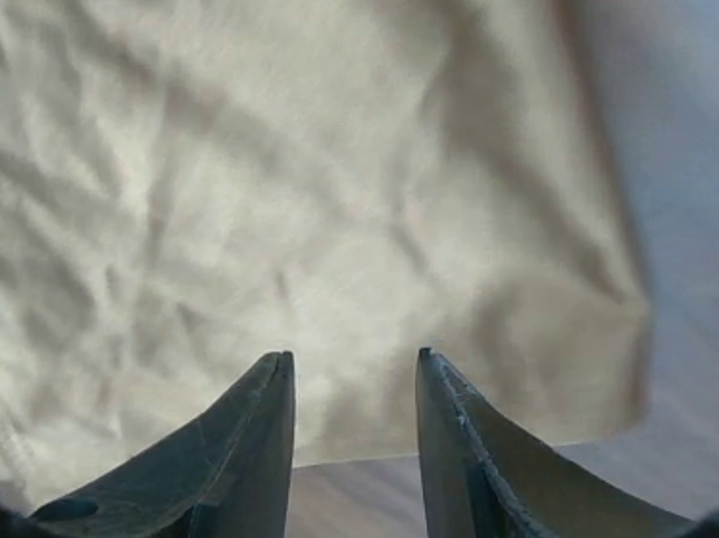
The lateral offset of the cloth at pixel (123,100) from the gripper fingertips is 6.4 centimeters to the left.
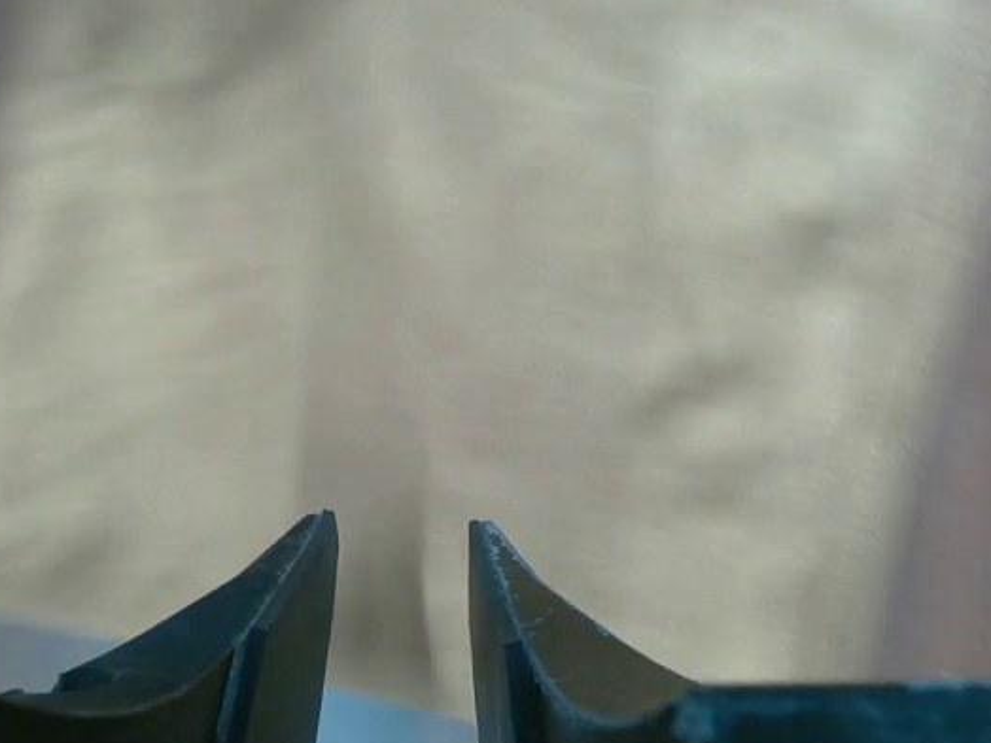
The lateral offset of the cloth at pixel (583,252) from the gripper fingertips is 4.5 centimeters to the right.
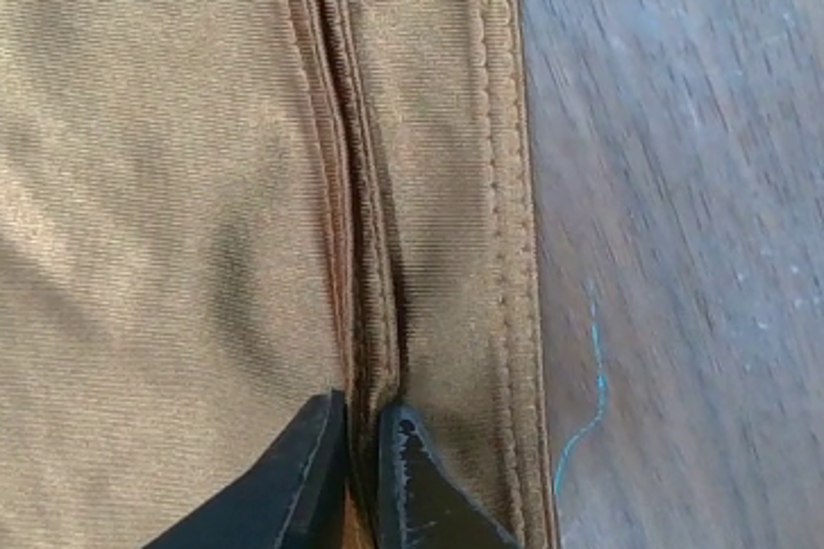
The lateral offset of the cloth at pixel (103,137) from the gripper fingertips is 4.3 centimeters to the left.
